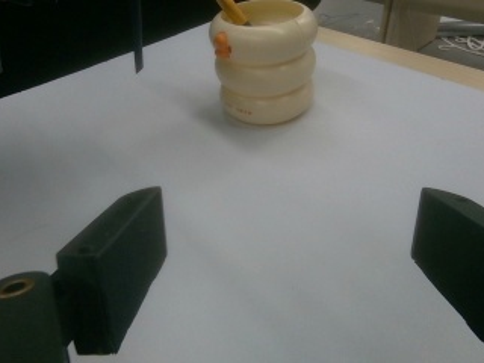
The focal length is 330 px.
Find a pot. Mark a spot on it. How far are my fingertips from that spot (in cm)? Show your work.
Where the fingertips would meet: pixel (284, 200), depth ≈ 11.2 cm
Pot: pixel (266, 64), depth ≈ 29.4 cm
Forward = object depth - fingertip depth = 29.4 - 11.2 = 18.2 cm
Right of the fingertips ≈ -0.1 cm
Down from the fingertips ≈ -11.2 cm
Distance = sqrt(forward^2 + right^2 + down^2) = sqrt(18.2^2 + (-0.1)^2 + (-11.2)^2) = 21.4 cm
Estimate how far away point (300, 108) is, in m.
0.337
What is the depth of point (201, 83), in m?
0.419
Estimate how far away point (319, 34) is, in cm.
57.1
